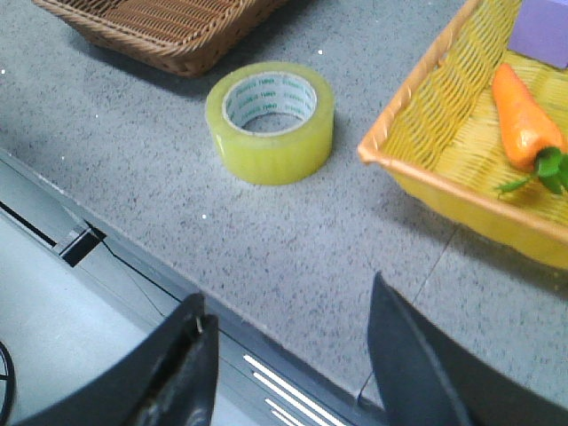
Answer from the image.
Query: The tape vs. the purple box at (539, 37): which is farther from the gripper fingertips?
Result: purple box
Query: Could you check whether the gripper is right or left of the yellow basket at (435, 138) in this image?
Result: left
Query: Along the horizontal axis, is the carrot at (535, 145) to the left of the gripper?
Result: No.
Query: Along the gripper's pointing axis, does a displacement of 20 cm leave the fingertips short of the plane level with the yellow basket at (435, 138)?
Result: Yes.
Query: To reach the purple box at (539, 37) in this image, which way should the carrot go vertically?
Result: up
Query: Would advancing the gripper 9.1 cm along its pointing direction leave the fingertips short of the point level with the carrot?
Result: Yes.
